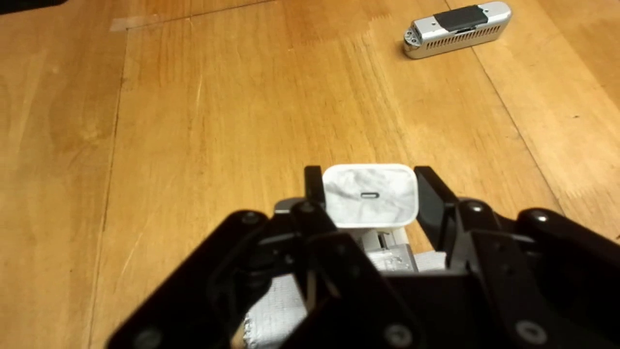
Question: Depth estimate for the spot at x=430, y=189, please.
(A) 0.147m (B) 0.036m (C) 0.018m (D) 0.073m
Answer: A

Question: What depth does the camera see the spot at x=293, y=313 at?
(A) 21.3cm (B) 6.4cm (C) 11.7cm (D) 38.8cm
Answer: A

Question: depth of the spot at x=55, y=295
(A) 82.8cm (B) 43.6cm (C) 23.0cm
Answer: C

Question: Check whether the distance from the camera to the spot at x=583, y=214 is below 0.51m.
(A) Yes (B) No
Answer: A

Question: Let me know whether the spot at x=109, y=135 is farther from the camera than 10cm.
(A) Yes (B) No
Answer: A

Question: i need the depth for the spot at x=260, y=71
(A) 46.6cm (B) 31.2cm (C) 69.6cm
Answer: B

